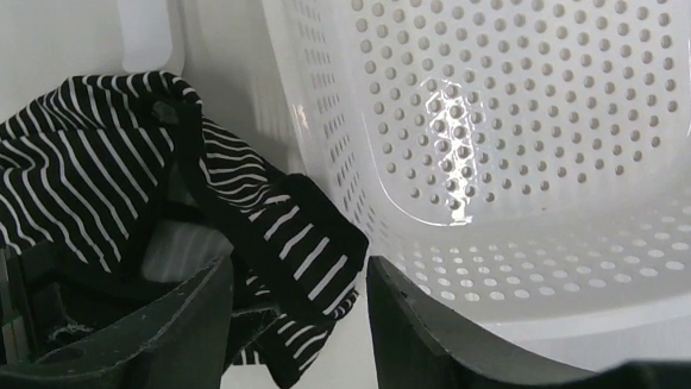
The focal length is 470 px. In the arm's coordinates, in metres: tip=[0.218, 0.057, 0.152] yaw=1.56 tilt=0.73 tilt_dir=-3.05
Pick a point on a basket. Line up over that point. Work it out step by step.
Basket: at (501, 88)
Where the gripper would land: (308, 237)
Gap right in the image: about 0.101 m
Gap up in the image: about 0.066 m
Image right, in the arm's axes = (cos(yaw), sin(yaw)) = (cos(1.56), sin(1.56)) = (0.011, 1.000)
Image up, in the arm's axes = (-sin(yaw), cos(yaw)) = (-1.000, 0.011)
Move = gap right * image right + gap up * image up = 0.101 * (0.011, 1.000) + 0.066 * (-1.000, 0.011) = (-0.065, 0.102) m
Target = tip + move = (0.218, 0.057) + (-0.065, 0.102) = (0.153, 0.159) m
Distance to move = sqrt((-0.065)^2 + 0.102^2) = 0.121 m
Lined up already (within 0.02 m)? 0.121 >= 0.02, so no
